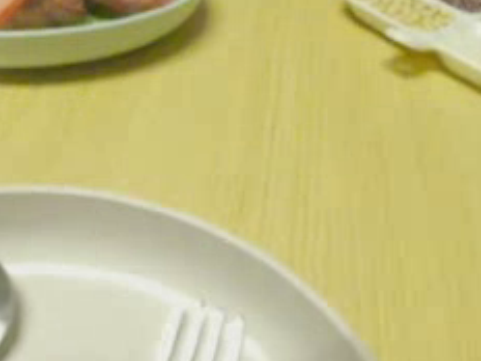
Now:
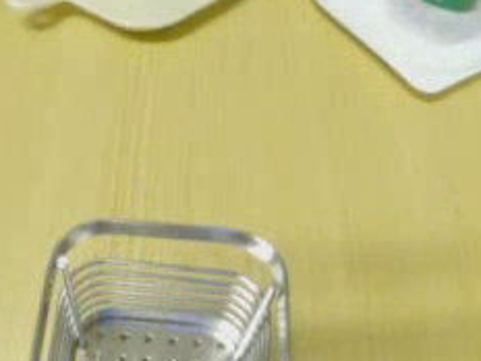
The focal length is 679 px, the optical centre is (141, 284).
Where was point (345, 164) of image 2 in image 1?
out of view
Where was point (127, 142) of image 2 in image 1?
out of view
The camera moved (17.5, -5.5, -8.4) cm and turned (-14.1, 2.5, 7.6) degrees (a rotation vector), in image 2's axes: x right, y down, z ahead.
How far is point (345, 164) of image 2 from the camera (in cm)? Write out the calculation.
Same point in image 1: out of view, so can't triangulate
Depth ~ 34.6 cm
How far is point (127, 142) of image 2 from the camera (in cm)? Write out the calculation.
Same point in image 1: out of view, so can't triangulate
Depth ~ 35.4 cm
